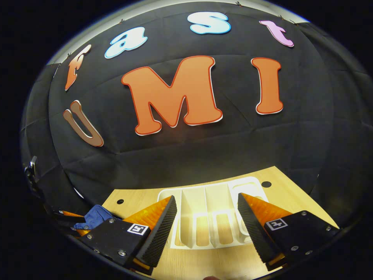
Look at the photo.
Looking through the camera, the bench at pixel x=290, y=194 is about 15 inches away.
Of the spot at x=298, y=182 and the cutlery tray at pixel x=205, y=217, the shallower in depth is the cutlery tray at pixel x=205, y=217.
Comparing the spot at x=113, y=165 and the spot at x=247, y=82, the more distant object is the spot at x=113, y=165.
The z-distance from the camera to the spot at x=309, y=140 is 19 inches.
